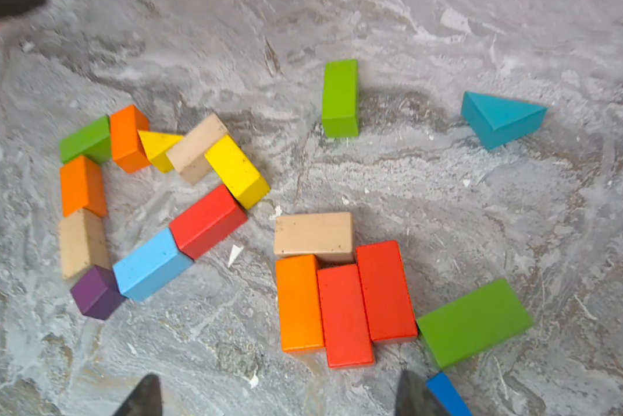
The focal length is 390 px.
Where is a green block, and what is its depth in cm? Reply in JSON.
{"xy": [484, 317], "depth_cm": 24.0}
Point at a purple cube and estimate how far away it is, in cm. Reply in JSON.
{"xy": [96, 296], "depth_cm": 32.8}
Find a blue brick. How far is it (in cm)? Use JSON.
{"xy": [155, 264], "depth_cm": 32.6}
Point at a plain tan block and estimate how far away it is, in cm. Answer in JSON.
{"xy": [321, 235], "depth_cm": 29.3}
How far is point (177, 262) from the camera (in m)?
0.332
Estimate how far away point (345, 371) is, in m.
0.275
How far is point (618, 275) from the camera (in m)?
0.254
